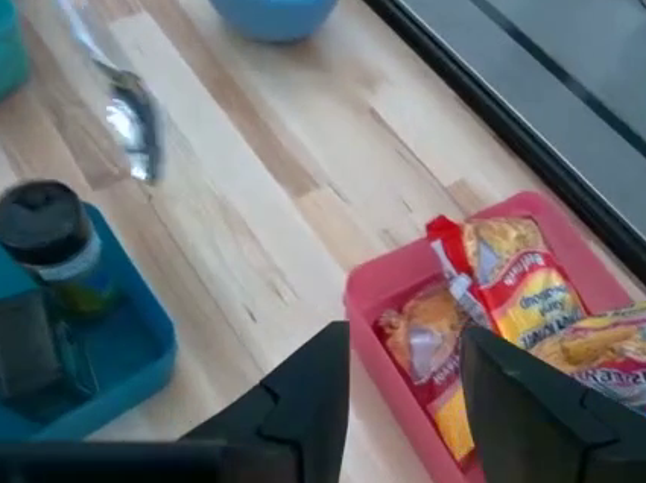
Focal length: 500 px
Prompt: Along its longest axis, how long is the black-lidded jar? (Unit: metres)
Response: 0.096

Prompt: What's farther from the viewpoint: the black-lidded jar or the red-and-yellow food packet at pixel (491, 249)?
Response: red-and-yellow food packet

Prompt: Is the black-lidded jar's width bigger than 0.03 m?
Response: yes

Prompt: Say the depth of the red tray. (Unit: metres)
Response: 0.343

